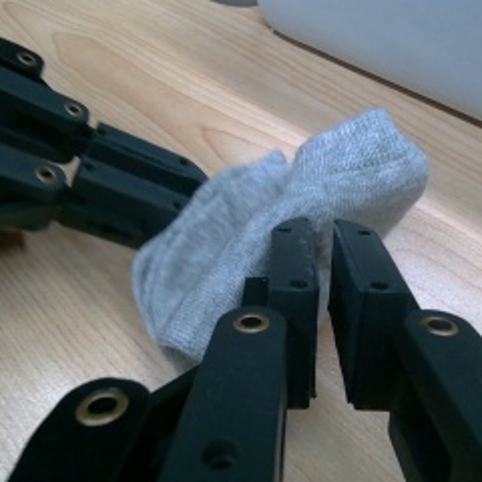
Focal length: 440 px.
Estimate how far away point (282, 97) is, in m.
0.198
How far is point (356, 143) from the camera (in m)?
0.094
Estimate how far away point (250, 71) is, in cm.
21.1
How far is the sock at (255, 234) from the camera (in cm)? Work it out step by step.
Real size ~ 7.5 cm
Edges: (139, 312), (405, 135)
Size in pixels = sqrt((405 - 139)**2 + (312 - 135)**2) = 320 px
Depth = focal length * real size / size in pixels = 440 * 7.5 / 320 = 10.3 cm
